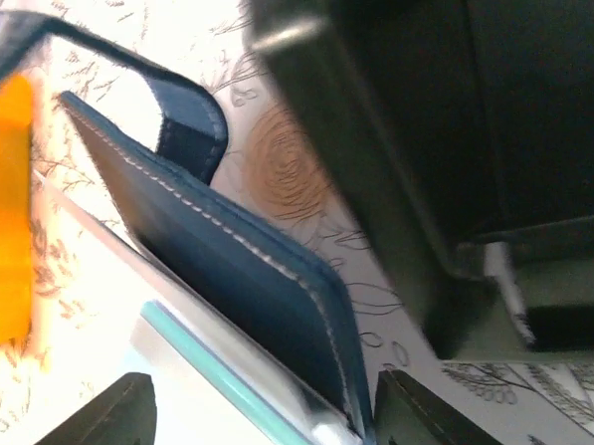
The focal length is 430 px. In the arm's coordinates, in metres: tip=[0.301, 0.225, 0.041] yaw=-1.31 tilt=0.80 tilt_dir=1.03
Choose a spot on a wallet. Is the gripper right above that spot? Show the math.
Wallet: at (208, 221)
Spot straight below the gripper: (293, 386)
Error right in the picture ≈ 0.000 m
Error up in the picture ≈ 0.036 m
Picture right, in the arm's axes = (cos(yaw), sin(yaw)) = (cos(-1.31), sin(-1.31)) = (0.258, -0.966)
Picture up, in the arm's axes = (-sin(yaw), cos(yaw)) = (0.966, 0.258)
Move = error right × picture right + error up × picture up = 0.000 × (0.258, -0.966) + 0.036 × (0.966, 0.258) = (0.035, 0.009) m
Goal = tip + move = (0.301, 0.225) + (0.035, 0.009) = (0.336, 0.234) m
Distance to move = √(0.035² + 0.009²) = 0.036 m
Lined up (within 0.02 m)? 0.036 ≥ 0.02, so no
